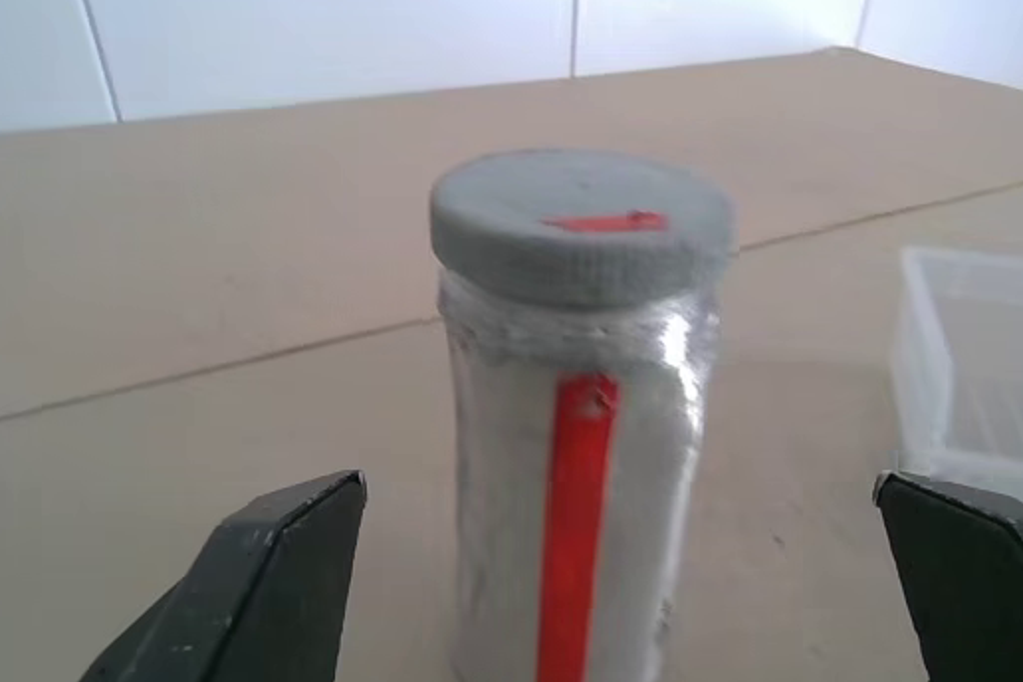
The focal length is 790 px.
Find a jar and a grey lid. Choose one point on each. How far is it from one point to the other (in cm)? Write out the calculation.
Jar: pixel (581, 470), depth ≈ 14.4 cm
Grey lid: pixel (581, 219), depth ≈ 12.7 cm
Difference in the image plane ≈ 4.1 cm
Depth difference = 14.4 - 12.7 = 1.7 cm
Distance = √(difference in the image plane² + depth difference²) = √(4.1² + 1.7²) = 4.4 cm
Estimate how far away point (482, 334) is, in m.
0.13
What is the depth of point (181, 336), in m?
0.32
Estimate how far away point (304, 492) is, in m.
0.09
